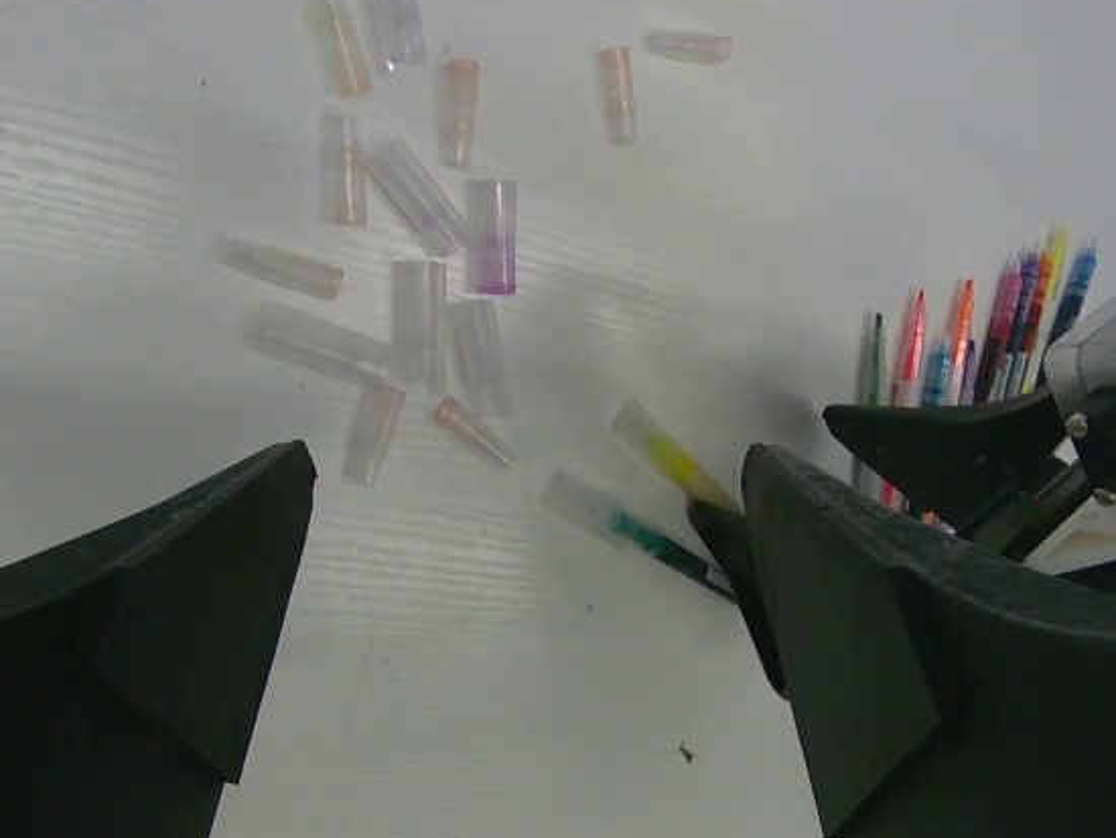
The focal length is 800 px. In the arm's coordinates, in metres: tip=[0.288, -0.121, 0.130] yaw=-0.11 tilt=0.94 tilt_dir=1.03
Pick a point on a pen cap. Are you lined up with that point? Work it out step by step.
Pen cap: at (492, 197)
Where the gripper would land if lowered vertically: (353, 401)
Gap right in the image ≈ 0.048 m
Gap up in the image ≈ 0.068 m
Image right, in the arm's axes = (cos(yaw), sin(yaw)) = (cos(-0.11), sin(-0.11)) = (0.994, -0.110)
Image up, in the arm's axes = (-sin(yaw), cos(yaw)) = (0.110, 0.994)
Move = gap right × image right + gap up × image up = 0.048 × (0.994, -0.110) + 0.068 × (0.110, 0.994) = (0.055, 0.062) m
Target = tip + move = (0.288, -0.121) + (0.055, 0.062) = (0.343, -0.059) m
Distance to move = √(0.055² + 0.062²) = 0.083 m
Lined up (within 0.02 m)? 0.083 ≥ 0.02, so no
